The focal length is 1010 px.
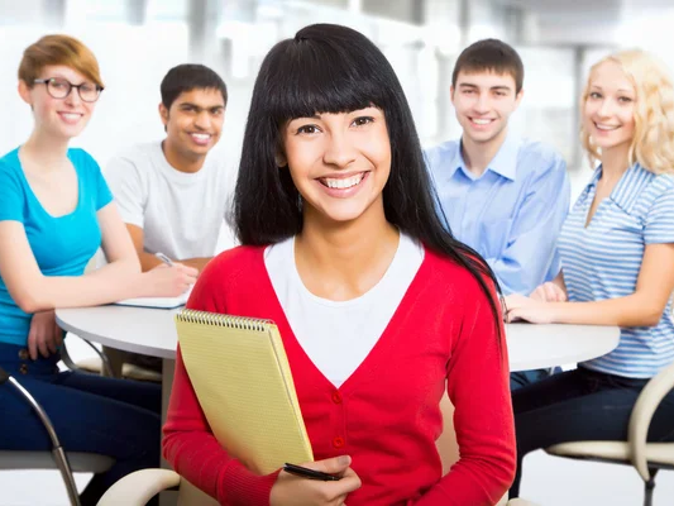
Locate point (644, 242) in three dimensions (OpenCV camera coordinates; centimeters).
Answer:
(75, -3, 248)

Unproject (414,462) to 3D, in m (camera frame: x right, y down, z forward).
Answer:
(0.12, 0.31, 1.52)

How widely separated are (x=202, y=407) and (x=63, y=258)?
1284 mm

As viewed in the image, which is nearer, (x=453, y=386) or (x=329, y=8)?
(x=453, y=386)

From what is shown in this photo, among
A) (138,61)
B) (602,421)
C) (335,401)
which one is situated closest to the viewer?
(335,401)

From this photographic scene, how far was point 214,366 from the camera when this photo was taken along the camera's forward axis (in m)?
1.37

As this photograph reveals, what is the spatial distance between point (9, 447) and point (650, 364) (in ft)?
5.02

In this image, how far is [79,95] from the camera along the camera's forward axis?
275cm

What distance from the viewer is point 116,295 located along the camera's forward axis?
8.39 feet

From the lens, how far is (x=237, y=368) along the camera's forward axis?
1.32 metres

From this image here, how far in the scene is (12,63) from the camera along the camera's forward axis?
774 centimetres

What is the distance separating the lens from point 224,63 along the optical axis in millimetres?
8006

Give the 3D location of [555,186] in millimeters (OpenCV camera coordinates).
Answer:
(683, -207, 3154)

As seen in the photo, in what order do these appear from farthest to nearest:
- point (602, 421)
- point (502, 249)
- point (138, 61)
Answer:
point (138, 61)
point (502, 249)
point (602, 421)

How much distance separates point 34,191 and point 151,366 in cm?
80

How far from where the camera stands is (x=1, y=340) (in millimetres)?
2525

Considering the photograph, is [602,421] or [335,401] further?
[602,421]

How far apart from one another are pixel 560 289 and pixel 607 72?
1.92 ft

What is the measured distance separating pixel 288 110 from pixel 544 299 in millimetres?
1352

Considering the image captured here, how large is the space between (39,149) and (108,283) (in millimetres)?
426

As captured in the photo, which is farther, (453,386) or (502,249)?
(502,249)

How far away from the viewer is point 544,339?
7.17ft

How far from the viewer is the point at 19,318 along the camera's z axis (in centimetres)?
254
